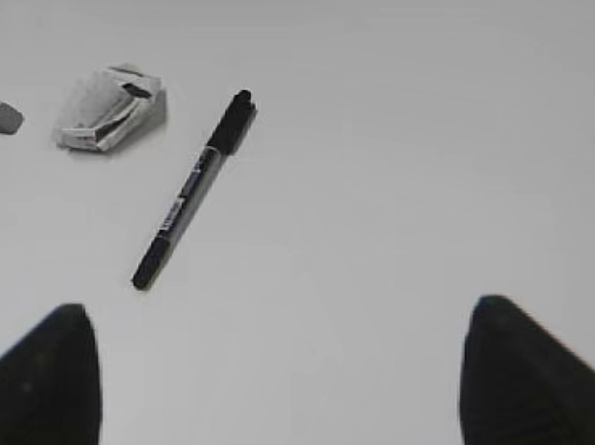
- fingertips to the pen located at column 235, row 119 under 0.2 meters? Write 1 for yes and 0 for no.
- 0
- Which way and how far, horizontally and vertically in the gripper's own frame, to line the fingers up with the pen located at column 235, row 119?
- 0.023 meters to the left / 0.071 meters down
